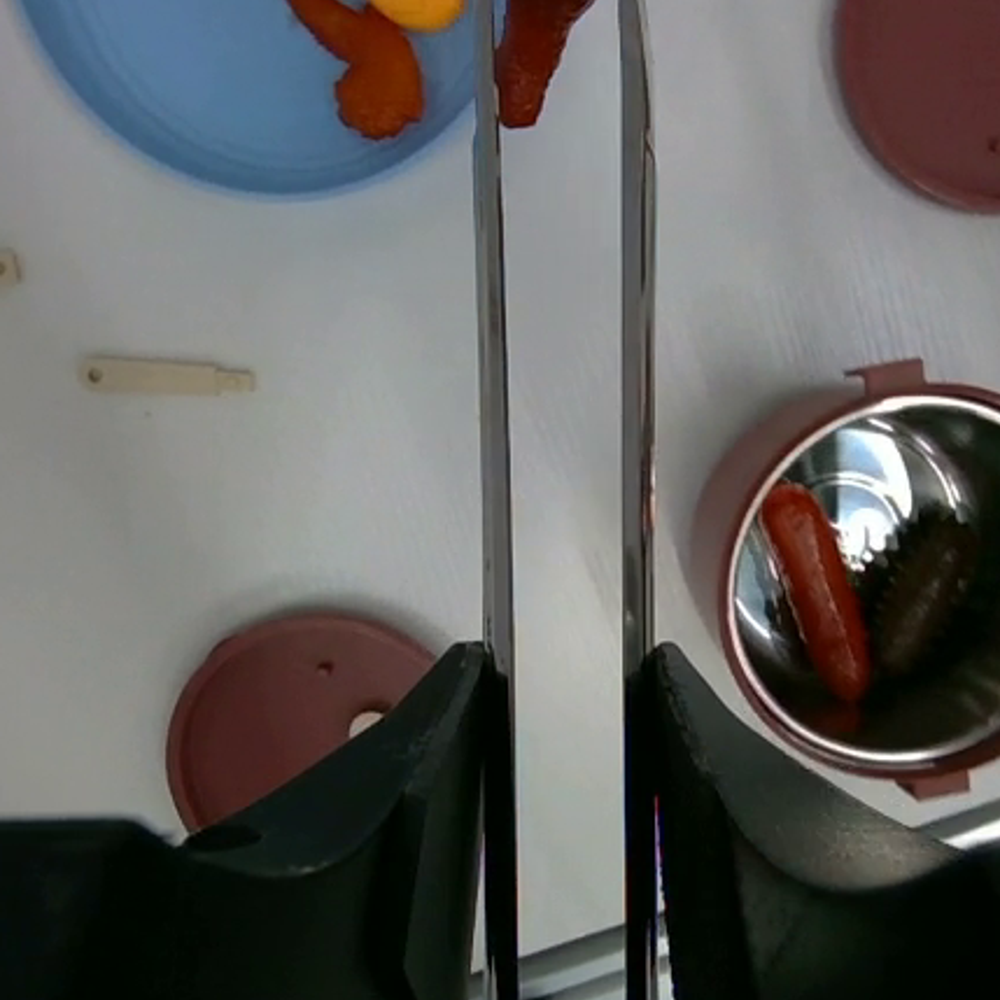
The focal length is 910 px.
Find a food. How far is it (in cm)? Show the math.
Pixel: (793, 520)
Edge pixels: (791, 601), (848, 581)
Span in the image = √((848 − 791)² + (601 − 581)²) = 60 px
Actual span ≈ 2.5 cm
Distance = focal length × actual span / span in the image = 910 × 2.5 / 60 = 37.9 cm
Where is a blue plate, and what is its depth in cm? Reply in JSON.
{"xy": [208, 78], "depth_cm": 36.0}
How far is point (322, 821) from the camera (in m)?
0.08
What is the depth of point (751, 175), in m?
0.38
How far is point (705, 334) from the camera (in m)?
0.39
